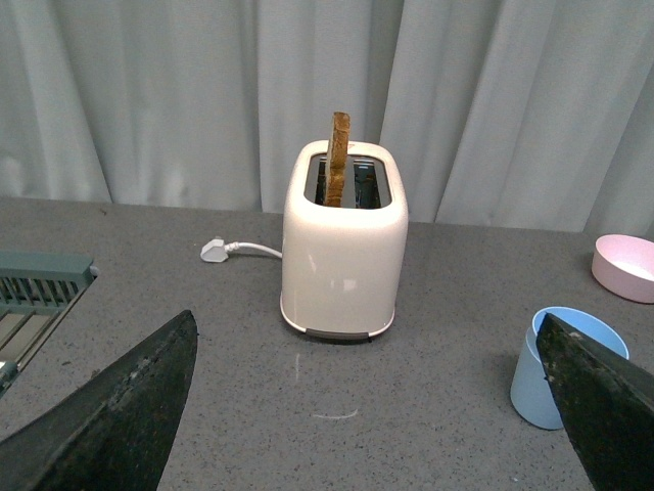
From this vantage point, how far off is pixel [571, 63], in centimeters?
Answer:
Approximately 56.6 centimeters.
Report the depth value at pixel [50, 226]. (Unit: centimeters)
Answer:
Around 65.3 centimeters.
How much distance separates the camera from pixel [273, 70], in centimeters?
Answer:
58.3 centimeters from the camera.
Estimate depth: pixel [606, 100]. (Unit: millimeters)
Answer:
589 millimeters or so.
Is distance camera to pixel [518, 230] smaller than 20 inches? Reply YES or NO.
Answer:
NO
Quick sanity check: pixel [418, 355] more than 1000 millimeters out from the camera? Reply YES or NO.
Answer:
NO
